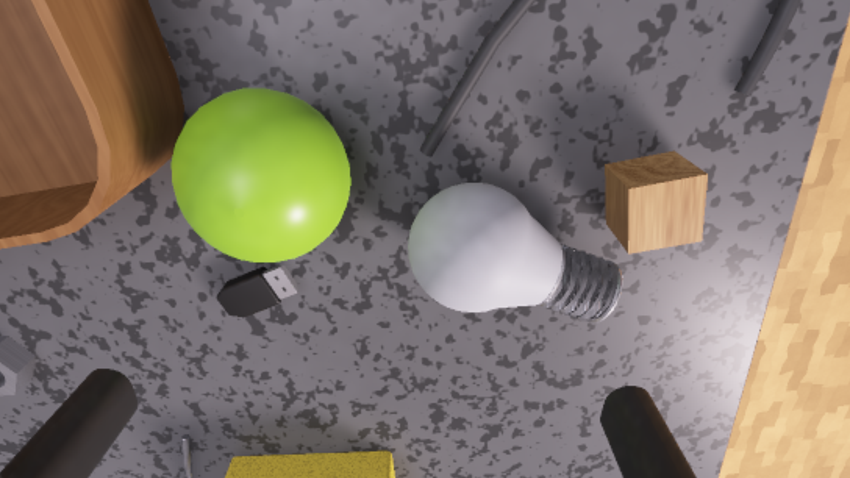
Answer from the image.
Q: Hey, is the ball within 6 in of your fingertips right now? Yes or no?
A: Yes
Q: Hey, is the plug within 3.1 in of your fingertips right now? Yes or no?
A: No
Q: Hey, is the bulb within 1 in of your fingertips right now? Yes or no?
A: No
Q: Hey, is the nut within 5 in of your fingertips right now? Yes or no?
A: No
